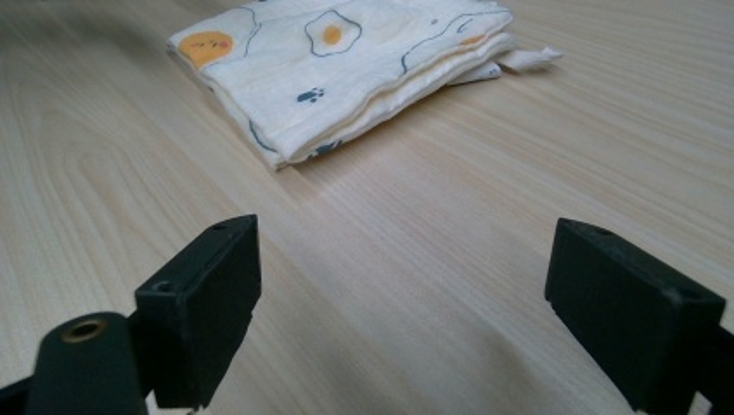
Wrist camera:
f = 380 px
Question: From this vantage point, how far off is pixel (116, 322)?
Answer: 6.1 centimetres

Question: From this vantage point, how far off is pixel (733, 217)?
Answer: 14.1 centimetres

Question: From this vantage point, how far off is pixel (561, 300)?
Answer: 8.8 centimetres

Question: From this vantage point, how far off is pixel (331, 52)?
Answer: 20.3 centimetres

Question: From this vantage point, how far off is pixel (402, 59)?
Answer: 18.3 centimetres

Question: From this vantage point, how far off is pixel (494, 217)?
Answer: 14.6 centimetres

Question: From where this photo was taken, how far away is pixel (141, 334)?
Answer: 6.3 centimetres

